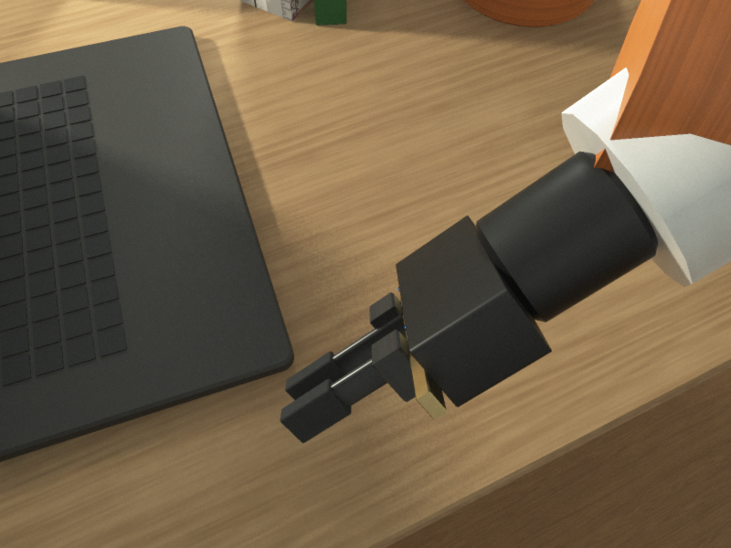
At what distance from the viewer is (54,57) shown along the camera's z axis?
1.657 ft

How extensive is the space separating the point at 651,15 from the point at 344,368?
7.33 inches

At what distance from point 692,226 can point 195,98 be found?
15.76 inches

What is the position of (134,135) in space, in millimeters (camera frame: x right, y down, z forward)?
(-180, -108, 459)

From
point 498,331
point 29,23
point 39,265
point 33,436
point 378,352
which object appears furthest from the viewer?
point 29,23

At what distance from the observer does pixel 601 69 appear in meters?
0.523

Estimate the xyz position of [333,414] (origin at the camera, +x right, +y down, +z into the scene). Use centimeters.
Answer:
(-1.4, 6.1, 25.4)

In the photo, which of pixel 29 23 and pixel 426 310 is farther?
pixel 29 23

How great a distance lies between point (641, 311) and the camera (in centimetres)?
39.7

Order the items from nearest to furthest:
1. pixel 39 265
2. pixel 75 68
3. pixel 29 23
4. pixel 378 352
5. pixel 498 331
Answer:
pixel 498 331
pixel 378 352
pixel 39 265
pixel 75 68
pixel 29 23

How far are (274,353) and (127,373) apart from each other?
89mm

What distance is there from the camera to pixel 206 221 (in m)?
0.417

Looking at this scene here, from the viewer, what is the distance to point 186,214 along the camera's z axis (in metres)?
0.420

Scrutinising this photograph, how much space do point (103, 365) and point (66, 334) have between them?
34 millimetres

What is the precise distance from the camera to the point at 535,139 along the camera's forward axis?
47.8 centimetres

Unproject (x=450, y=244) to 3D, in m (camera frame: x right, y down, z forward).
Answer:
(0.037, -0.013, 0.261)

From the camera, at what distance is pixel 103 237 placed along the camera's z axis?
1.338 feet

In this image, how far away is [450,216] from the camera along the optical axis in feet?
1.434

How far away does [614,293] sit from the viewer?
1.327 feet

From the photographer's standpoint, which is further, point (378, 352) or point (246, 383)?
point (246, 383)

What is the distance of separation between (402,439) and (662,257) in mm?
185

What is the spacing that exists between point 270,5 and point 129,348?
355 mm
